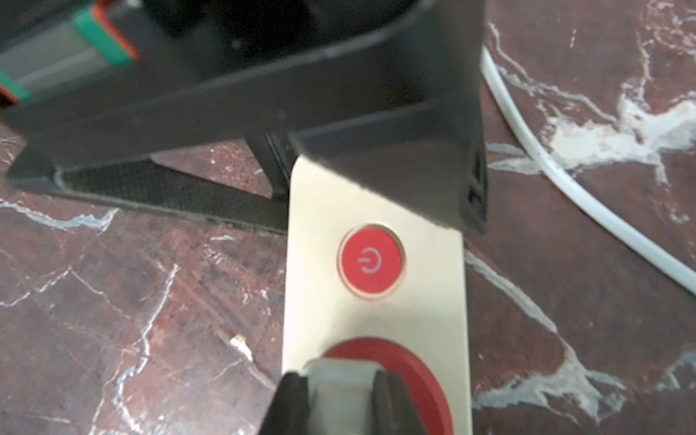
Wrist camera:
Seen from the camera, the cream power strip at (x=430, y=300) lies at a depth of 11.5 centimeters.
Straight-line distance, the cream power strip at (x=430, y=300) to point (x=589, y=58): 9.6 centimeters.
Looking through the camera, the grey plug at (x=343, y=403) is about 8.9 centimeters away.
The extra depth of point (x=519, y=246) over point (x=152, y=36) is 9.8 centimeters.
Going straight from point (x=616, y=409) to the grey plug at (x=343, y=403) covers 8.9 centimeters.
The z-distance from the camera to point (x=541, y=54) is 14.7 centimeters.
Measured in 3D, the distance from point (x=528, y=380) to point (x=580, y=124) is 7.5 centimeters.
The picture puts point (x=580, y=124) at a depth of 14.3 centimeters.
